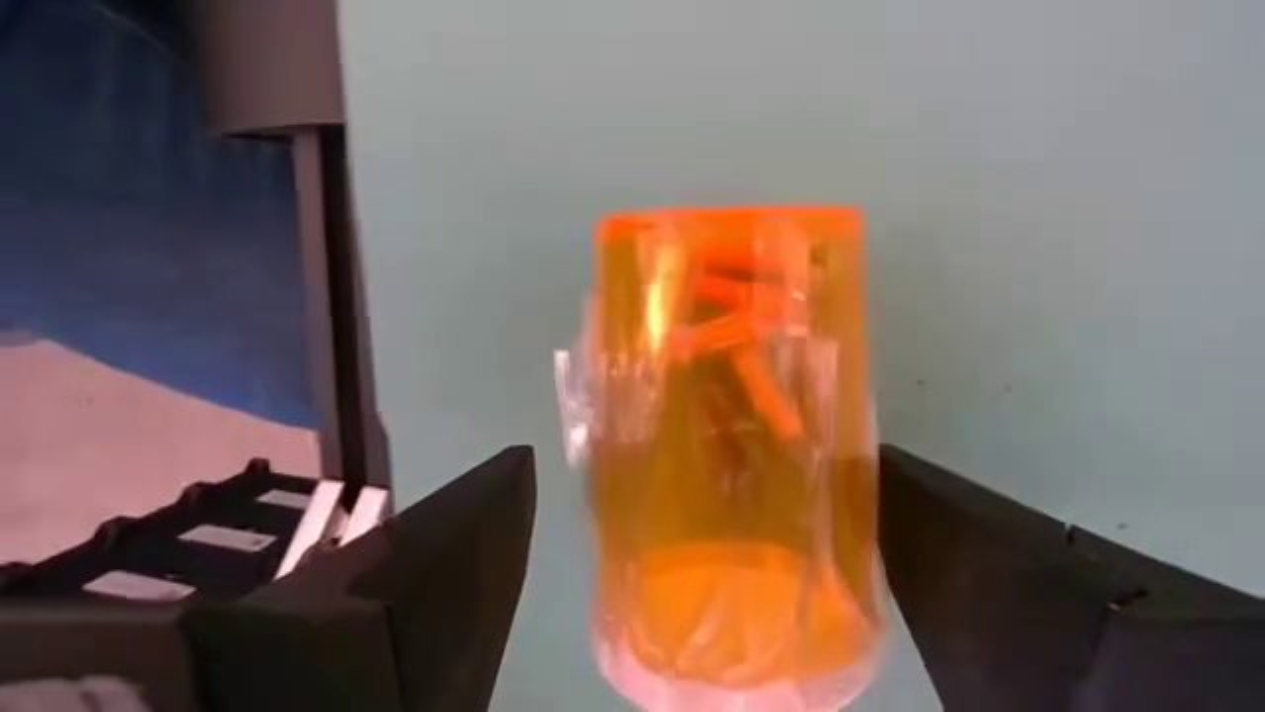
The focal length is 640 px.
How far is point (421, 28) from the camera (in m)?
0.108
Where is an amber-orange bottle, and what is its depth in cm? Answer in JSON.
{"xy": [730, 434], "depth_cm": 8.6}
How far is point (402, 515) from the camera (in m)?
0.077
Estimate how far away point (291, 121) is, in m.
0.115
